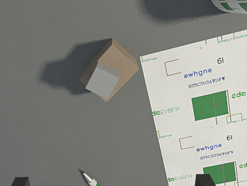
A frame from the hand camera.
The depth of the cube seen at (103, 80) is 30.0 cm.
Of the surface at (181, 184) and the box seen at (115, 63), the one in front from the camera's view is the box seen at (115, 63).
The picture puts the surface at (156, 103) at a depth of 41.1 cm.
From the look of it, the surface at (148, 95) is 40.6 cm from the camera.
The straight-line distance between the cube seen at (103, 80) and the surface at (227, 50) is 20.6 cm.
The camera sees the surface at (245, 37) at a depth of 37.7 cm.
